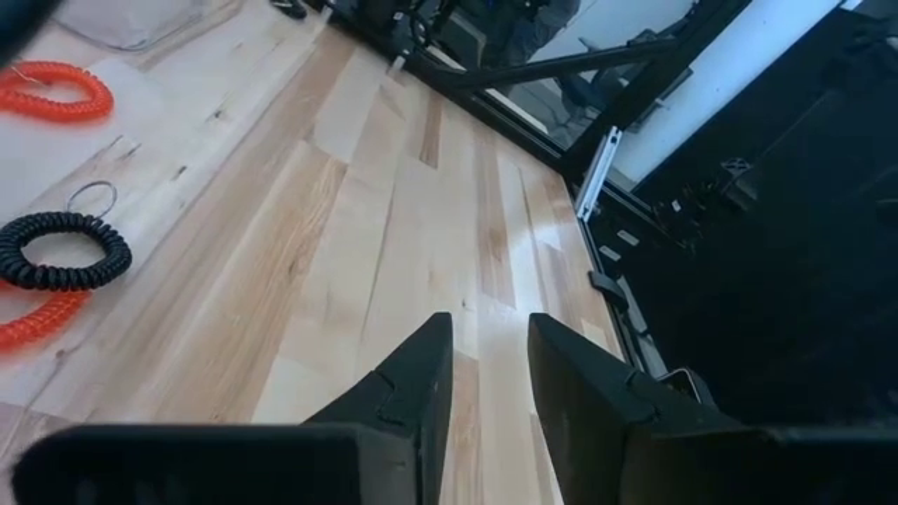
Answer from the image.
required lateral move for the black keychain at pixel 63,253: left
